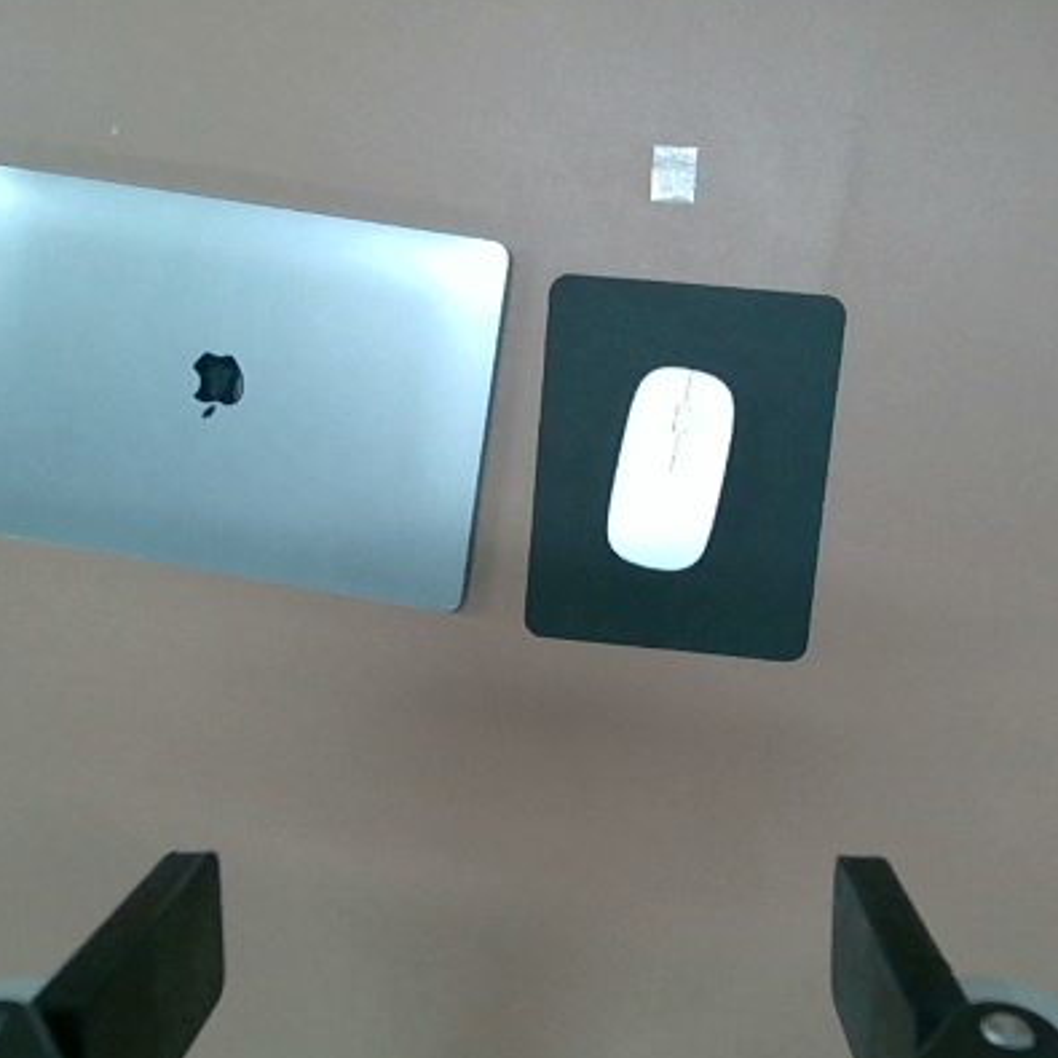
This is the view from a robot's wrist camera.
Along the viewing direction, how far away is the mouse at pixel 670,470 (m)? 0.584 metres
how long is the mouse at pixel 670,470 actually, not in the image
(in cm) 11.5 centimetres
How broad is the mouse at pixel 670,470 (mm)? 58 millimetres
